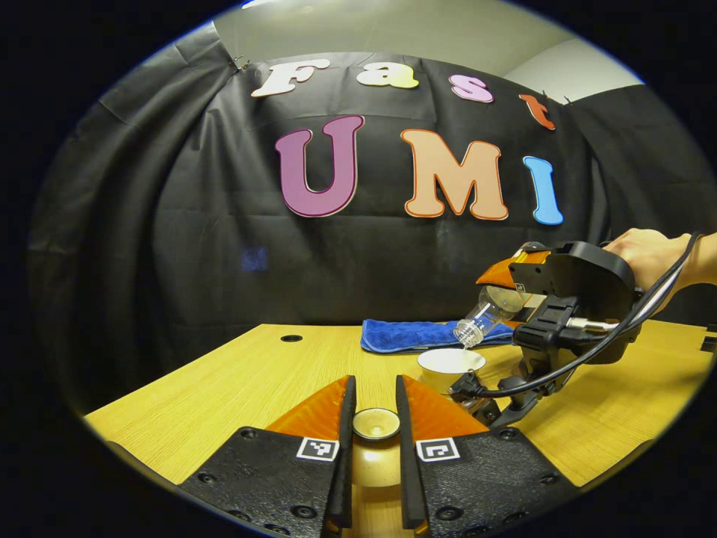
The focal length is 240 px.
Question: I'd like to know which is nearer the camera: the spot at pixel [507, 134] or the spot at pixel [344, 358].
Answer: spot at pixel [344, 358]

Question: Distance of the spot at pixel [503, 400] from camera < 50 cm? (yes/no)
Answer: yes

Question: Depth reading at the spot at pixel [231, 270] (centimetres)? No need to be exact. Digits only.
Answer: 63

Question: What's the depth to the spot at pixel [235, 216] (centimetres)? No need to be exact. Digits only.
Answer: 63

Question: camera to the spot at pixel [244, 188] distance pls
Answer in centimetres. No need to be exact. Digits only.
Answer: 62

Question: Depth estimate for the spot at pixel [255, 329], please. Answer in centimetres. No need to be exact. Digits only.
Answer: 60

